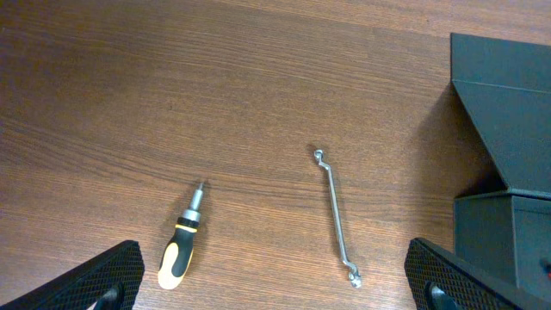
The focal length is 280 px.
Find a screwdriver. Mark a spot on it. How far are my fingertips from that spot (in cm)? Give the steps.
Where the fingertips would meet: pixel (273, 254), depth ≈ 9.5 cm
Screwdriver: pixel (178, 251), depth ≈ 29.9 cm
Forward = object depth - fingertip depth = 29.9 - 9.5 = 20.4 cm
Right of the fingertips ≈ -10.4 cm
Down from the fingertips ≈ 6.8 cm
Distance = √(forward² + right² + down²) = √(20.4² + (-10.4)² + 6.8²) = 23.9 cm
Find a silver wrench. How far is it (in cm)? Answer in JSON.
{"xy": [355, 276], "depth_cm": 31.4}
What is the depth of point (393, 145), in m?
0.365
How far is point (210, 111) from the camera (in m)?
0.368
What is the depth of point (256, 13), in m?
0.406
